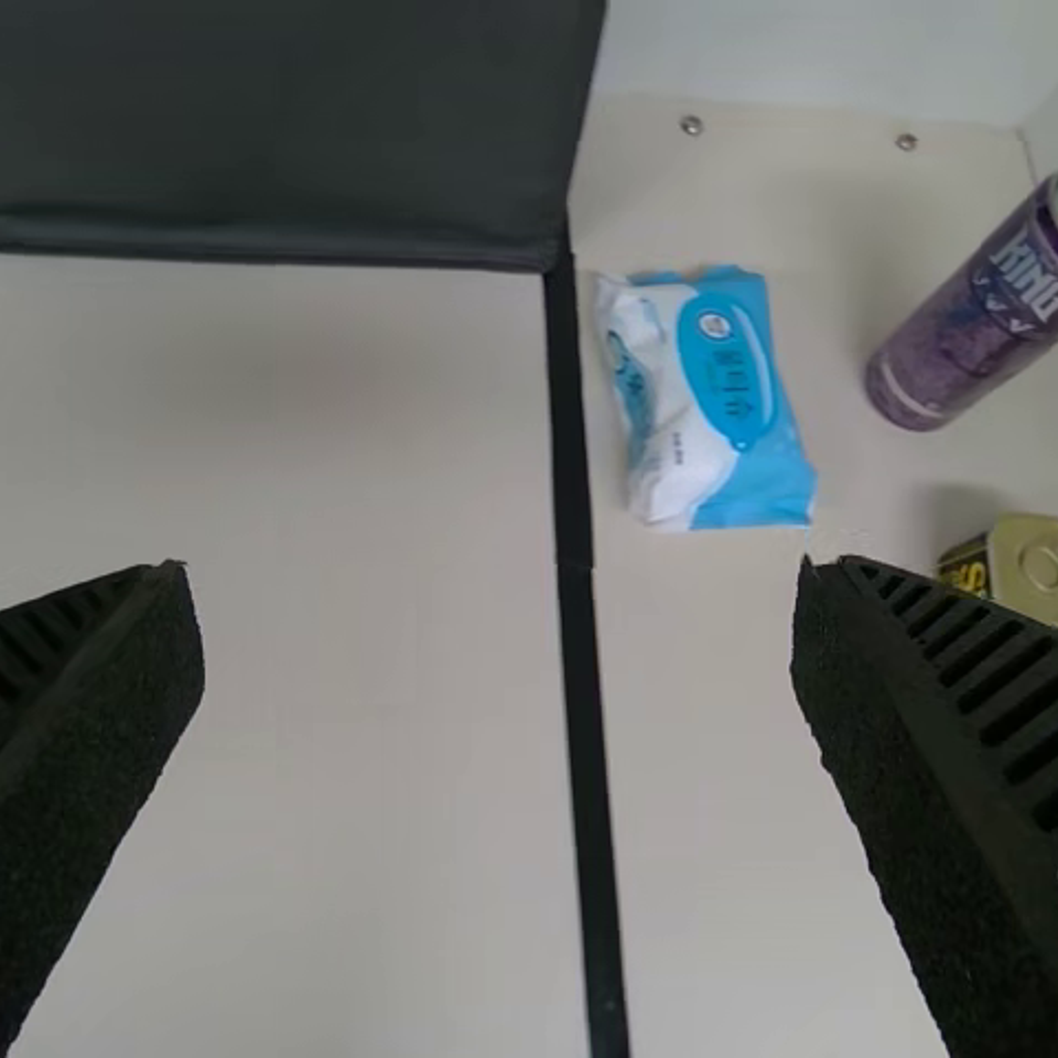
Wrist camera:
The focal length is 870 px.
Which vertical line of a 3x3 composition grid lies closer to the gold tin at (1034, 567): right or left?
Right.
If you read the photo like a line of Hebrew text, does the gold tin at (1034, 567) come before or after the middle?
Before.
